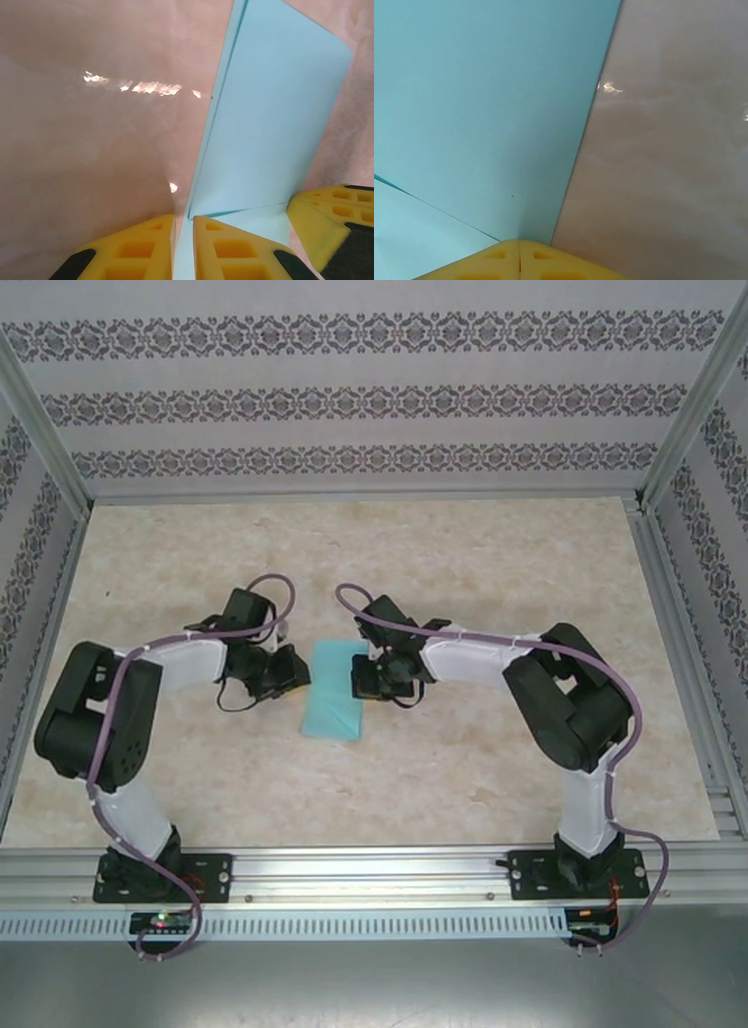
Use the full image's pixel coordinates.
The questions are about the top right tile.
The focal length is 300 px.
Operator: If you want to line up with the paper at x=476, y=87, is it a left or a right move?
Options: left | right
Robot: left
